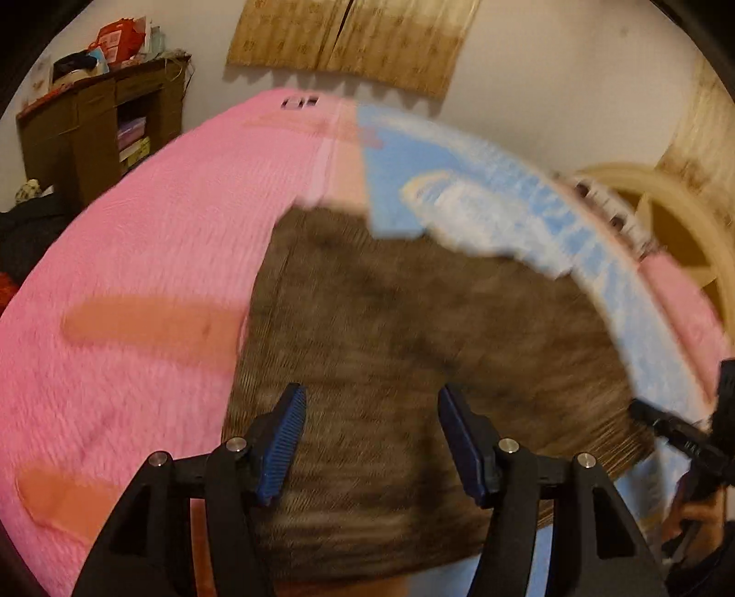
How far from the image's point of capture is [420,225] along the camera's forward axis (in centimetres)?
29.1

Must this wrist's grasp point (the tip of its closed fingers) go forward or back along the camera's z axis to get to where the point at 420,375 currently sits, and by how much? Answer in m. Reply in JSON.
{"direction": "forward", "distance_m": 0.023}

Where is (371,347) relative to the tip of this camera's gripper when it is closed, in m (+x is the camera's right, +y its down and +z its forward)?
(0.001, -0.018, 0.025)

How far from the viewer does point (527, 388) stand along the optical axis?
0.17m

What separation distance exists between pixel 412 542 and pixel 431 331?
0.403 feet

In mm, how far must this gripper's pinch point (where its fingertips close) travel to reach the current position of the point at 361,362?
20

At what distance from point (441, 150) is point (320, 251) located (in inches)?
23.43

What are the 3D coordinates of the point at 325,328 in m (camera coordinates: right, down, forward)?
(-0.024, 0.006, 0.152)

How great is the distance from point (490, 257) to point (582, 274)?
10.16 inches

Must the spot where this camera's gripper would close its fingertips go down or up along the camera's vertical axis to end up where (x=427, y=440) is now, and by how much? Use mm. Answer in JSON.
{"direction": "down", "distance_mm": 25}

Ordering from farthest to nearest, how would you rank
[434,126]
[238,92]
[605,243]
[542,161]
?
[542,161], [238,92], [434,126], [605,243]

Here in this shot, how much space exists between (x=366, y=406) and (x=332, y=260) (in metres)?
0.10

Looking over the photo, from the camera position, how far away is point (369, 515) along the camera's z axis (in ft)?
0.32

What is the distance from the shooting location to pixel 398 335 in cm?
16.6

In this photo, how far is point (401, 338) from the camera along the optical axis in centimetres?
16.6

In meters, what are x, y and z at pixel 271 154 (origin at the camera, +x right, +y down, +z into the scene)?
(-0.130, -0.215, 0.317)

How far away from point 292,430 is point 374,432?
0.04 meters

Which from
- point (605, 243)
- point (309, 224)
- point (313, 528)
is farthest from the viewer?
point (605, 243)

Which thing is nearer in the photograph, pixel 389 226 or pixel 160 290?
pixel 160 290

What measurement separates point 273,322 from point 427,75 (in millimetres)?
2023

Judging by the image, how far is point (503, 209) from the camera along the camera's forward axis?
43.7 cm

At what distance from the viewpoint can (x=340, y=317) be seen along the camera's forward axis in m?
0.16

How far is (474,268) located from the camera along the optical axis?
0.815 feet

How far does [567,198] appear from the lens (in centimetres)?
86.7

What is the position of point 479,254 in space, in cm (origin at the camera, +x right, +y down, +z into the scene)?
(11.5, -6.6, 27.8)

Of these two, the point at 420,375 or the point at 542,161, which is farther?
the point at 542,161

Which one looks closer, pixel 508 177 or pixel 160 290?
pixel 160 290
